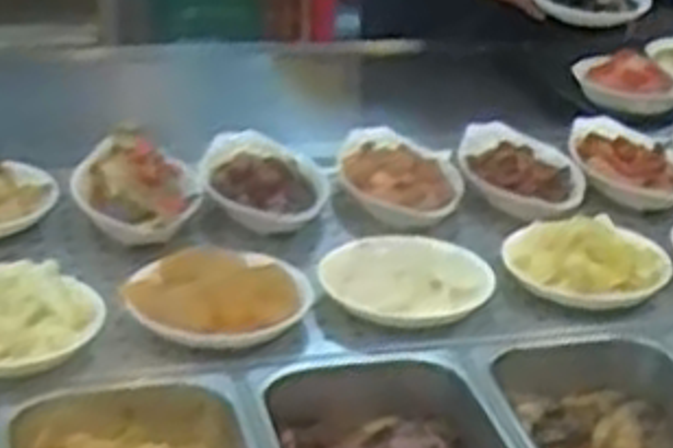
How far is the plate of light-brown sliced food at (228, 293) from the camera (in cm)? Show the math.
Edges: (121, 299), (312, 299)
Physical size ≈ 15.5 cm
Apparent size = 312 - 121 = 191 px
Focal length ≈ 1420 px
Depth = focal length × physical size / apparent size = 1420 × 15.5 / 191 = 115.2 cm
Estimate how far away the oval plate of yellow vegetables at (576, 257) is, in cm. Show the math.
Edges: (502, 263), (672, 263)
Physical size ≈ 15.0 cm
Apparent size = 672 - 502 = 170 px
Depth = focal length × physical size / apparent size = 1420 × 15.0 / 170 = 125.3 cm
